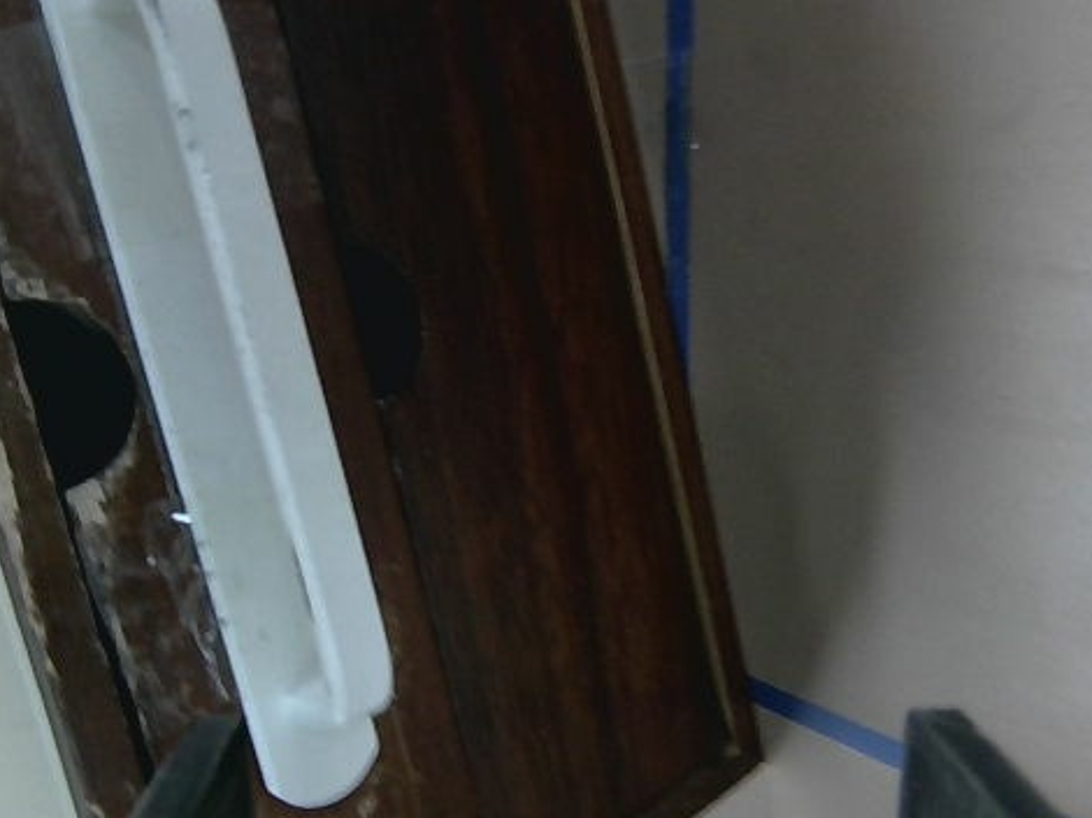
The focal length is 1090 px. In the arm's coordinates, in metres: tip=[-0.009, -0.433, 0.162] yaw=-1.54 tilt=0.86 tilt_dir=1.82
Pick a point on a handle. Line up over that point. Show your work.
Handle: at (133, 17)
Going straight down, the gripper lands at: (1082, 444)
Error right in the picture ≈ -0.128 m
Error up in the picture ≈ 0.100 m
Picture right, in the arm's axes = (cos(yaw), sin(yaw)) = (cos(-1.54), sin(-1.54)) = (0.031, -1.000)
Picture up, in the arm's axes = (-sin(yaw), cos(yaw)) = (1.000, 0.031)
Move = error right × picture right + error up × picture up = -0.128 × (0.031, -1.000) + 0.100 × (1.000, 0.031) = (0.096, 0.131) m
Target = tip + move = (-0.009, -0.433) + (0.096, 0.131) = (0.087, -0.302) m
Distance to move = √(0.096² + 0.131²) = 0.162 m
Lined up before moving (within 0.02 m)? 0.162 ≥ 0.02, so no
